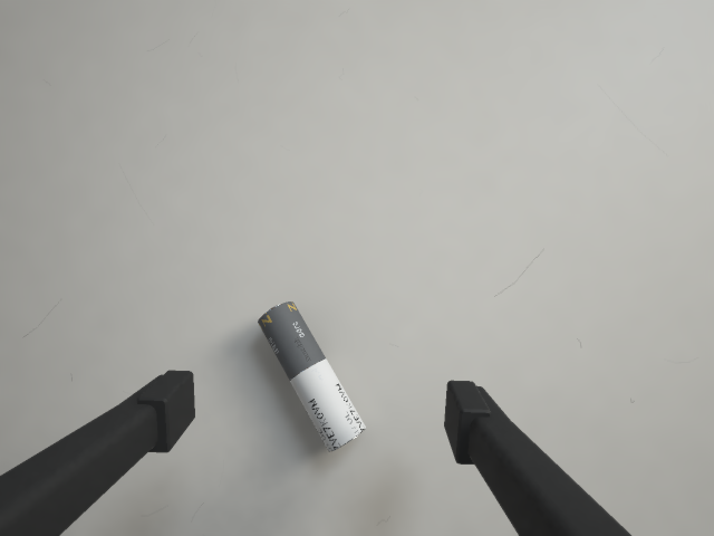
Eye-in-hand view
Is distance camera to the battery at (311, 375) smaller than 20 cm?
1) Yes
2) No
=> 1
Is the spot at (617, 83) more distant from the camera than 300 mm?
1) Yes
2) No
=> 2
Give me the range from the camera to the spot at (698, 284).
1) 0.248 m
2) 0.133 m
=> 2
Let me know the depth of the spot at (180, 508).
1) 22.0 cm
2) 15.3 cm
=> 2
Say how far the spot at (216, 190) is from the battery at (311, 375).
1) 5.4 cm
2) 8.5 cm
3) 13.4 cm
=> 2
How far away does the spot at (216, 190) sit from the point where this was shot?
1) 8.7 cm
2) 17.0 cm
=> 2
